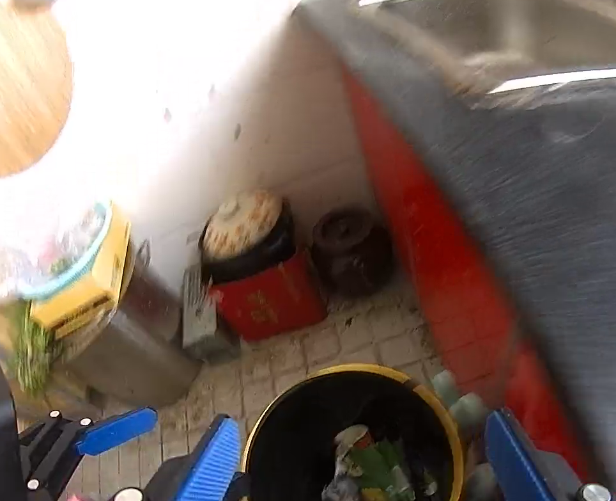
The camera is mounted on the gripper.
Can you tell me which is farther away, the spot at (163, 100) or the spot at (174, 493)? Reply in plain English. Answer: When the spot at (163, 100) and the spot at (174, 493) are compared by camera distance, the farther is the spot at (163, 100).
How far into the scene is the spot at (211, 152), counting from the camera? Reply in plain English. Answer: Looking through the camera, the spot at (211, 152) is about 1002 millimetres away.
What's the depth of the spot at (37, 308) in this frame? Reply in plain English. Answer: From where the picture was taken, the spot at (37, 308) is about 797 millimetres away.
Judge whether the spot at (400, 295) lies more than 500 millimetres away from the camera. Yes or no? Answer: yes
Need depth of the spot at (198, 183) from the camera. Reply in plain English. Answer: The spot at (198, 183) lies at roughly 1052 millimetres from the camera.
